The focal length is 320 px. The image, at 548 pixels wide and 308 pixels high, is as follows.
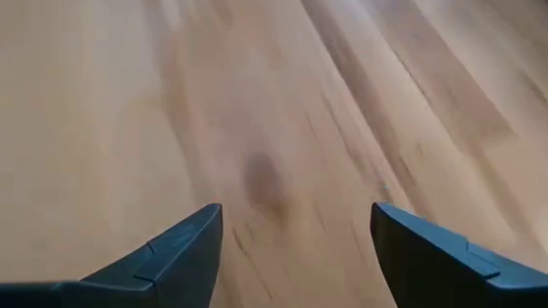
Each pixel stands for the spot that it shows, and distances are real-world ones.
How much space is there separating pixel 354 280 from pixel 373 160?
6.0cm

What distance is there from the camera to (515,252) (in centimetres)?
14.7

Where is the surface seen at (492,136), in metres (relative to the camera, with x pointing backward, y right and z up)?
(-0.181, 0.124, 0.010)

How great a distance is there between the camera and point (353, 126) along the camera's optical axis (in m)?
0.17

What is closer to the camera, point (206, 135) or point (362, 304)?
point (362, 304)

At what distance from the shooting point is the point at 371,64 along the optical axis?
0.641 feet

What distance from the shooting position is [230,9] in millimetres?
201

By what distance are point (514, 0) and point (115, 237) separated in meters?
0.33

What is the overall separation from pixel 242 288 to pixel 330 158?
0.240 feet

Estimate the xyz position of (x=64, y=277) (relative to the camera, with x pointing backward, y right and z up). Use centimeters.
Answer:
(-11.3, -7.6, -4.5)

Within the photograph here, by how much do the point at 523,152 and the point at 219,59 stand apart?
0.18 metres

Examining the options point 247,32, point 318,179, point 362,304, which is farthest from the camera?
point 247,32

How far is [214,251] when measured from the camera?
0.305 feet

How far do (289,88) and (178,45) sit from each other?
67 millimetres

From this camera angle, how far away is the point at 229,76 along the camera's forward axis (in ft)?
0.57

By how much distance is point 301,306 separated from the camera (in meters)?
0.12

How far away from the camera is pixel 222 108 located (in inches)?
6.36

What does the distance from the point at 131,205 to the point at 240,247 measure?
0.158ft

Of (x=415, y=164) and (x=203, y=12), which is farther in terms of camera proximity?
(x=203, y=12)

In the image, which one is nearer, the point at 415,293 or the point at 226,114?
the point at 415,293

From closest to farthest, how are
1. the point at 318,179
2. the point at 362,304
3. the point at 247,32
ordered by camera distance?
the point at 362,304, the point at 318,179, the point at 247,32

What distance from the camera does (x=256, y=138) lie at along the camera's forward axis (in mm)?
156

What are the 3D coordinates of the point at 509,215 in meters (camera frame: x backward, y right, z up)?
(-0.157, 0.116, -0.030)
